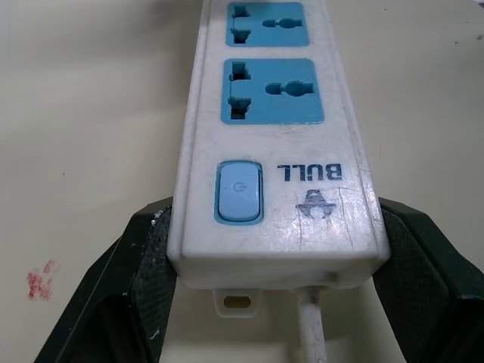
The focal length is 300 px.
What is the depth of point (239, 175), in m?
0.081
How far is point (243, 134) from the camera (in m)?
0.089
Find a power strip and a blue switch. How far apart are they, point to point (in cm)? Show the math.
Power strip: at (276, 208), depth ≈ 7.7 cm
Blue switch: at (239, 183), depth ≈ 8.0 cm
Gap across the image ≈ 1.2 cm
Depth gap = 8.0 - 7.7 = 0.3 cm
Distance = sqrt(gap across the image^2 + depth gap^2) = sqrt(1.2^2 + 0.3^2) = 1.2 cm
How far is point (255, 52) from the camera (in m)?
0.111
